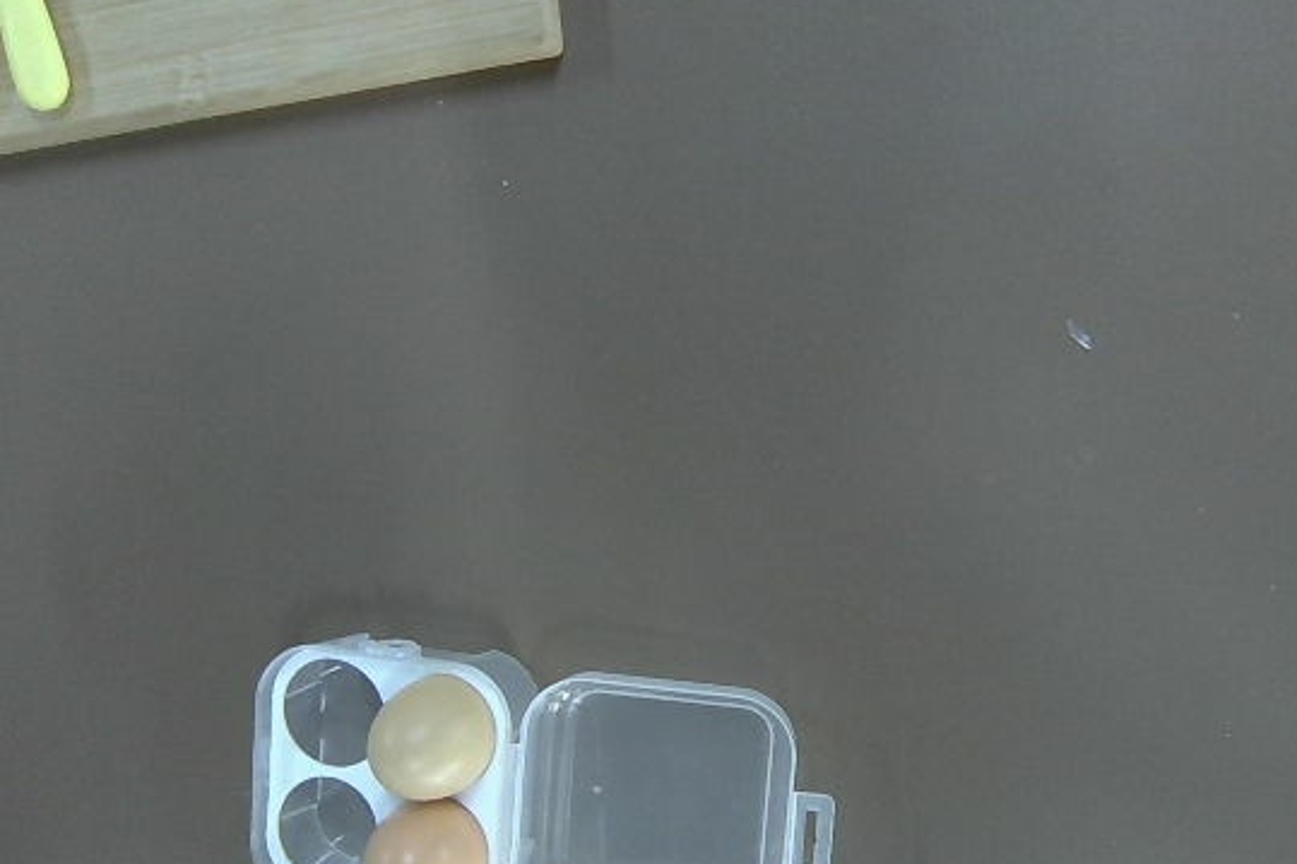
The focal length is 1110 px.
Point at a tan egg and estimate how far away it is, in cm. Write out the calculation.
Position in the image: (436, 732)
Opposite edges: (386, 786), (478, 694)
Span in pixels = sqrt((478 - 386)**2 + (786 - 694)**2) = 130 px
Actual span ~ 4.4 cm
Distance from the camera = focal length * actual span / span in pixels = 1110 * 4.4 / 130 = 37.6 cm
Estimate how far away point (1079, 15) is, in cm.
37.9
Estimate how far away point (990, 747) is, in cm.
41.2
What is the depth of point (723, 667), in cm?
42.6
